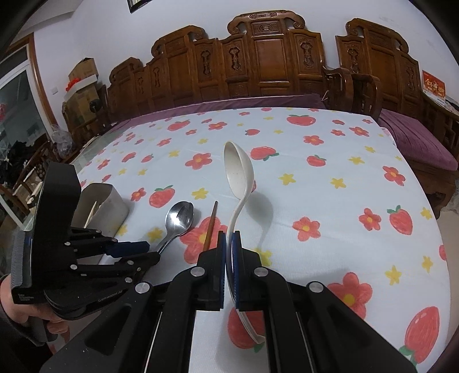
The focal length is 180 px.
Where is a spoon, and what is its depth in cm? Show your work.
Pixel: (179, 218)
Edges: (165, 225), (188, 232)
Apparent span = √((188 − 165)² + (232 − 225)²) = 24 px
Real span ≈ 3.1 cm
Distance = focal length × real span ÷ apparent span = 180 × 3.1 ÷ 24 = 23.2 cm
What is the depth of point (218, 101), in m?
1.14
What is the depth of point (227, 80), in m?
1.05
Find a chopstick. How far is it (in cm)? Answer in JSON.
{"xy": [211, 227], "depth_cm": 22.4}
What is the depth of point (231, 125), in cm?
45.1
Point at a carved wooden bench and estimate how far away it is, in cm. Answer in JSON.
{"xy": [258, 66], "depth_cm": 92.9}
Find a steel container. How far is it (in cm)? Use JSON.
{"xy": [115, 207], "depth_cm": 24.3}
